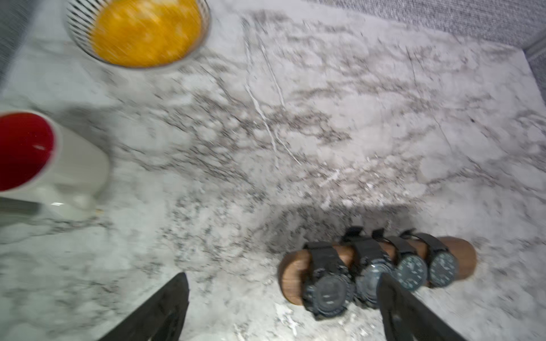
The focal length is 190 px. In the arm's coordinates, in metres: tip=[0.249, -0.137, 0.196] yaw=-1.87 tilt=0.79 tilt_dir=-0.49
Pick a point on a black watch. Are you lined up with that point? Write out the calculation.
Black watch: pixel (328, 287)
Going straight down, the gripper lands at: (253, 253)
Gap right in the image ≈ 0.064 m
Gap up in the image ≈ -0.021 m
Image right, in the arm's axes = (cos(yaw), sin(yaw)) = (cos(-1.87), sin(-1.87)) = (-0.295, -0.956)
Image up, in the arm's axes = (-sin(yaw), cos(yaw)) = (0.956, -0.295)
Move = gap right × image right + gap up × image up = 0.064 × (-0.295, -0.956) + (-0.021) × (0.956, -0.295) = (-0.039, -0.055) m
Target = tip + move = (0.249, -0.137) + (-0.039, -0.055) = (0.210, -0.192) m
Length of the move = √((-0.039)² + (-0.055)²) = 0.067 m
Lined up (within 0.02 m)? 0.067 ≥ 0.02, so no
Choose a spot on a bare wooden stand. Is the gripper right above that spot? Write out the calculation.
Bare wooden stand: pixel (294, 263)
Going straight down, the gripper lands at: (253, 253)
Gap right in the image ≈ 0.037 m
Gap up in the image ≈ -0.003 m
Image right, in the arm's axes = (cos(yaw), sin(yaw)) = (cos(-1.87), sin(-1.87)) = (-0.295, -0.956)
Image up, in the arm's axes = (-sin(yaw), cos(yaw)) = (0.956, -0.295)
Move = gap right × image right + gap up × image up = 0.037 × (-0.295, -0.956) + (-0.003) × (0.956, -0.295) = (-0.014, -0.034) m
Target = tip + move = (0.249, -0.137) + (-0.014, -0.034) = (0.235, -0.171) m
Length of the move = √((-0.014)² + (-0.034)²) = 0.037 m
Lined up (within 0.02 m)? 0.037 ≥ 0.02, so no
